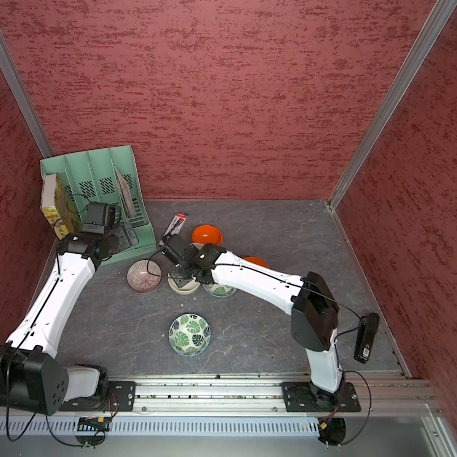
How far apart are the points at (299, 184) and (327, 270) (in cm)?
38.8
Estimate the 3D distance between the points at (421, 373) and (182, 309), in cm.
72.8
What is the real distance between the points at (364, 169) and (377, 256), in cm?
33.5
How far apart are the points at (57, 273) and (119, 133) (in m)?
0.669
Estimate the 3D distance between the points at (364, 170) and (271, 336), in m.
0.726
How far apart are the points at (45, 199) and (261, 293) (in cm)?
70.3
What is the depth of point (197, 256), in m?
0.621
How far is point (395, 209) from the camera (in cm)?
90.8
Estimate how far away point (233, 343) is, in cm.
84.7
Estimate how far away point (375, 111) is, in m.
0.948
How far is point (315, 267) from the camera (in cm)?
102.4
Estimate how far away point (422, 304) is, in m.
0.794
